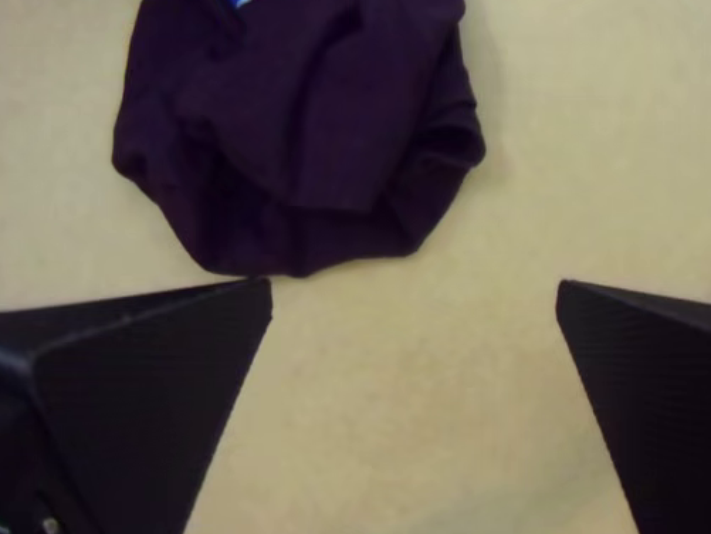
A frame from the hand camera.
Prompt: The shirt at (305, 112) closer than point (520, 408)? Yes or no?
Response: Yes

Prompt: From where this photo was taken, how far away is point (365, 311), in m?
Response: The camera is 0.311 m from point (365, 311).

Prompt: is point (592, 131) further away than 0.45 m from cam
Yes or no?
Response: No

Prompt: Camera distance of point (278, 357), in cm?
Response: I'd say 30.9 cm.

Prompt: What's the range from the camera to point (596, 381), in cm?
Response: Its depth is about 9.0 cm.

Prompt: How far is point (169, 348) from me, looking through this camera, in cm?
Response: Roughly 7.5 cm from the viewpoint.

